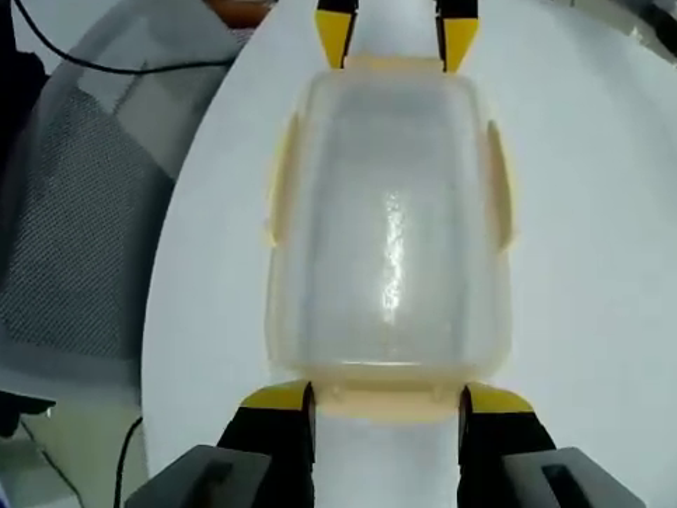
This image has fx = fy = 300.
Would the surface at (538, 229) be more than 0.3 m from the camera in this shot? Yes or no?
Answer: No.
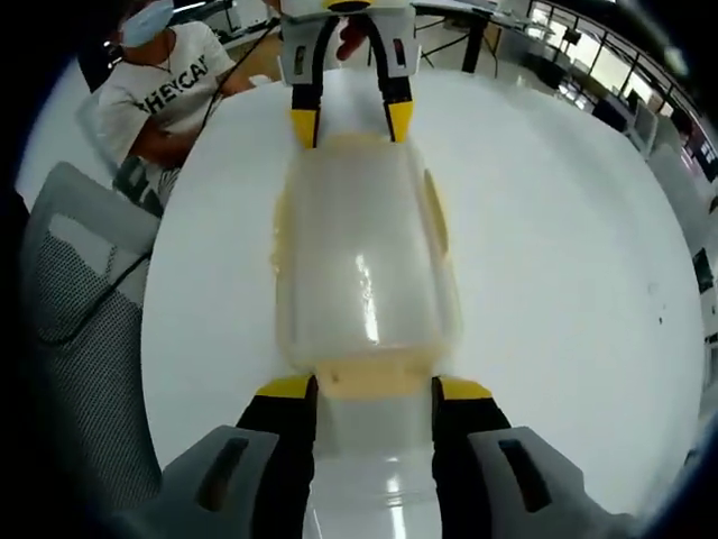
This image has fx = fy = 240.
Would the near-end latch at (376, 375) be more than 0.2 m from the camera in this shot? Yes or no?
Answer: No.
